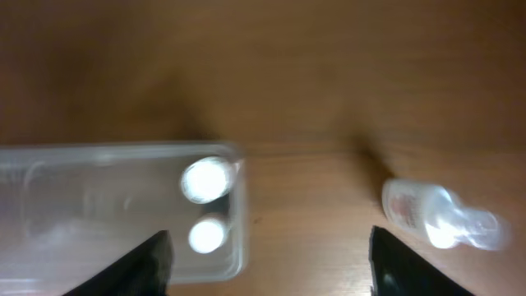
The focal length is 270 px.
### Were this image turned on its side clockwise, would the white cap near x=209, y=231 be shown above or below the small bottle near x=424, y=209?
above

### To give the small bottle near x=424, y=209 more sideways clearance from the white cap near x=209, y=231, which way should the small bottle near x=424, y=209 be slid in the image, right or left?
right

